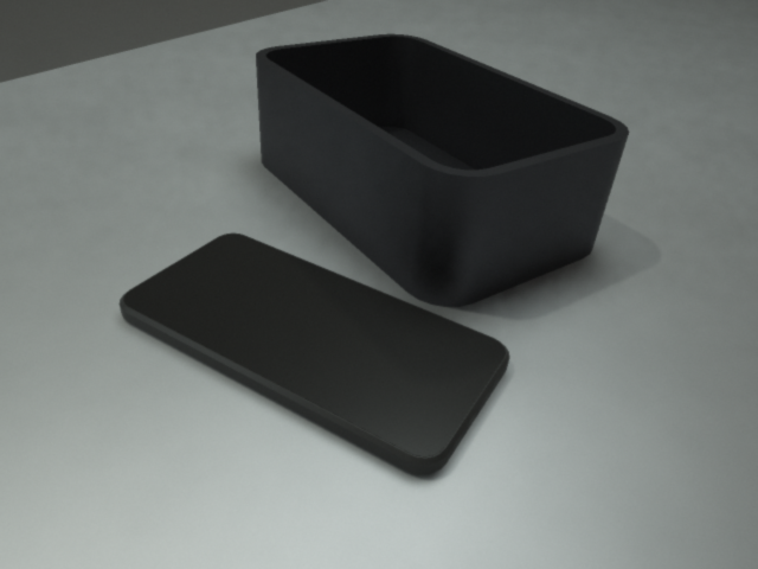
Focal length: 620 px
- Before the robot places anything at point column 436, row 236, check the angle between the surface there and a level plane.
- 90 deg
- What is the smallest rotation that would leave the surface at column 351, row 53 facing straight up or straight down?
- 90 deg
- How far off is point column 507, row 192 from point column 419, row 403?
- 3.8in
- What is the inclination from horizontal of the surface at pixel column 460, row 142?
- 90 deg
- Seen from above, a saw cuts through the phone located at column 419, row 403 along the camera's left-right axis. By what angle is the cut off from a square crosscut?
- 61 deg
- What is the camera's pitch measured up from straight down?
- 54 deg
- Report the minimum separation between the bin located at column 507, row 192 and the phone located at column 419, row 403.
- 0.5in
